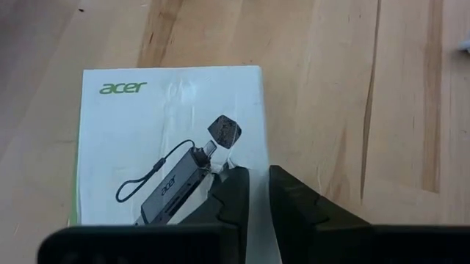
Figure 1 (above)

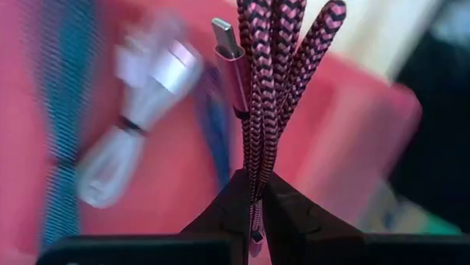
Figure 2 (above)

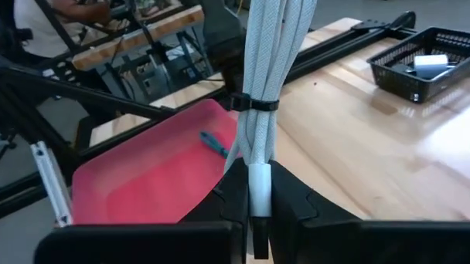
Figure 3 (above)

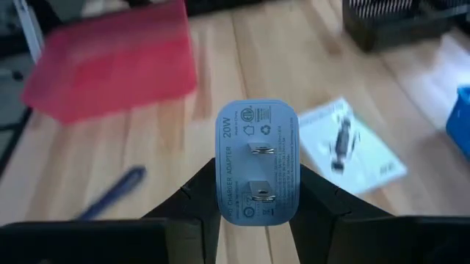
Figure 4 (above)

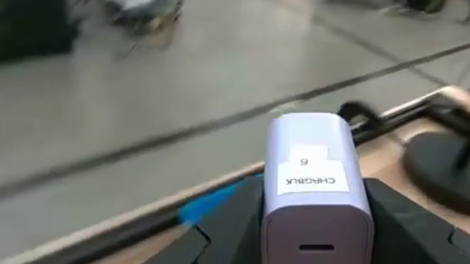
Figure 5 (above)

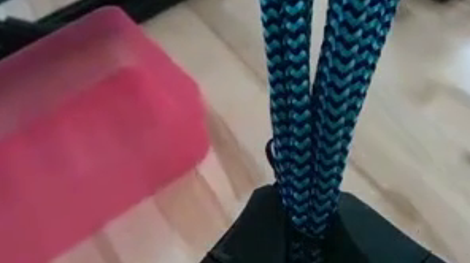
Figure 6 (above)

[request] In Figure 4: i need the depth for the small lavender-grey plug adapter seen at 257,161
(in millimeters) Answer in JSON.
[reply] {"value_mm": 79}
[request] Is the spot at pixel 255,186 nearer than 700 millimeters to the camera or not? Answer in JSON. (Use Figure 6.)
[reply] {"value": true}
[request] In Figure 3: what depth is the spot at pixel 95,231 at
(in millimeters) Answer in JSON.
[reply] {"value_mm": 34}
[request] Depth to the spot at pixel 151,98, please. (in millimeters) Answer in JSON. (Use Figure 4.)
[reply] {"value_mm": 382}
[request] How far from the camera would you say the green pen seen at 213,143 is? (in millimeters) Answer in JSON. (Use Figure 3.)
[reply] {"value_mm": 437}
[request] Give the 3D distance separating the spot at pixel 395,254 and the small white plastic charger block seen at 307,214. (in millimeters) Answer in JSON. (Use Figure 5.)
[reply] {"value_mm": 20}
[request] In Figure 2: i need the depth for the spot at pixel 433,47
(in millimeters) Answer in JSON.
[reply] {"value_mm": 287}
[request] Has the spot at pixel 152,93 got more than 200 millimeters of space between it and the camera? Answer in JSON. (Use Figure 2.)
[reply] {"value": false}
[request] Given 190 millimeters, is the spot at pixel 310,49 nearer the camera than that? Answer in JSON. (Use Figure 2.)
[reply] {"value": true}
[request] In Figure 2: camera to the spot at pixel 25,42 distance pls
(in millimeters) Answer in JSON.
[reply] {"value_mm": 115}
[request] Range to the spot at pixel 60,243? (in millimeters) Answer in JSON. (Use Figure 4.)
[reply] {"value_mm": 34}
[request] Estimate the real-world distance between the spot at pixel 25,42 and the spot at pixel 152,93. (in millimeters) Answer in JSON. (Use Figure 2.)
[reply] {"value_mm": 60}
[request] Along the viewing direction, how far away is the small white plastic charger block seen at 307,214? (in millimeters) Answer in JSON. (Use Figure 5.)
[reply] {"value_mm": 85}
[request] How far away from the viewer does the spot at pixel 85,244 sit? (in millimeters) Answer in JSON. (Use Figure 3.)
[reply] {"value_mm": 34}
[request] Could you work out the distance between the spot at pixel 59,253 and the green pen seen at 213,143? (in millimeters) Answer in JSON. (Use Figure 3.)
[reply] {"value_mm": 402}
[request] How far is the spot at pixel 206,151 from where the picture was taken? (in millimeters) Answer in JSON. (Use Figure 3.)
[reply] {"value_mm": 444}
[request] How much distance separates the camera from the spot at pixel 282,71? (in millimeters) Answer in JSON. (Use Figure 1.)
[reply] {"value_mm": 133}
